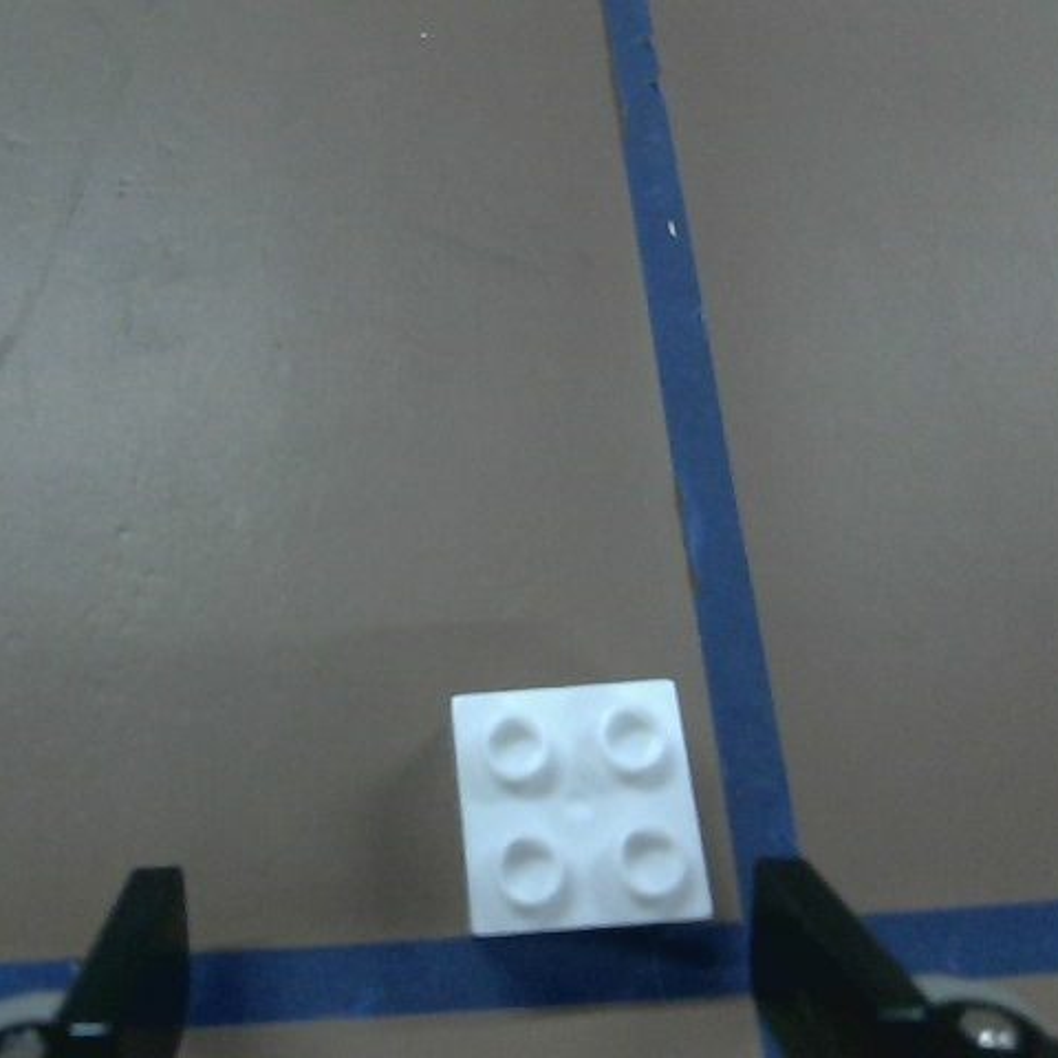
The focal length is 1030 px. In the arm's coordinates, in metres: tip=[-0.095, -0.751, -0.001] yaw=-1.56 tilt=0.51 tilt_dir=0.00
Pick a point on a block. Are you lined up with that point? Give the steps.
Block: pixel (583, 832)
Going straight down, the gripper lands at: (463, 897)
Offset right in the image: about 0.014 m
Offset up in the image: about 0.007 m
Image right, in the arm's axes = (cos(yaw), sin(yaw)) = (cos(-1.56), sin(-1.56)) = (0.011, -1.000)
Image up, in the arm's axes = (-sin(yaw), cos(yaw)) = (1.000, 0.011)
Move = offset right * image right + offset up * image up = 0.014 * (0.011, -1.000) + 0.007 * (1.000, 0.011) = (0.007, -0.014) m
Target = tip + move = (-0.095, -0.751) + (0.007, -0.014) = (-0.088, -0.765) m
Length of the move = sqrt(0.007^2 + (-0.014)^2) = 0.016 m
Lined up (within 0.02 m)? 0.016 < 0.02, so yes
